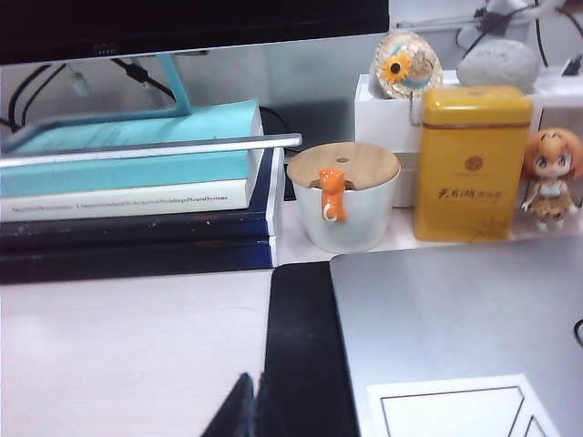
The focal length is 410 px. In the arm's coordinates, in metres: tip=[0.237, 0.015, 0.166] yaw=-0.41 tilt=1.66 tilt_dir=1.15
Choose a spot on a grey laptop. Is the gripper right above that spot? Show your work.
Grey laptop: pixel (455, 320)
Spot straight below the gripper: below the picture
Offset right in the picture: about 0.103 m
Offset up in the picture: about 0.155 m
Picture right, in the arm's axes = (cos(yaw), sin(yaw)) = (cos(-0.41), sin(-0.41)) = (0.917, -0.399)
Picture up, in the arm's axes = (-sin(yaw), cos(yaw)) = (0.399, 0.917)
Move = offset right * picture right + offset up * picture up = 0.103 * (0.917, -0.399) + 0.155 * (0.399, 0.917) = (0.156, 0.101) m
Goal = tip + move = (0.237, 0.015) + (0.156, 0.101) = (0.393, 0.116) m
Length of the move = sqrt(0.156^2 + 0.101^2) = 0.186 m
Lined up (within 0.02 m)? 0.186 >= 0.02, so no
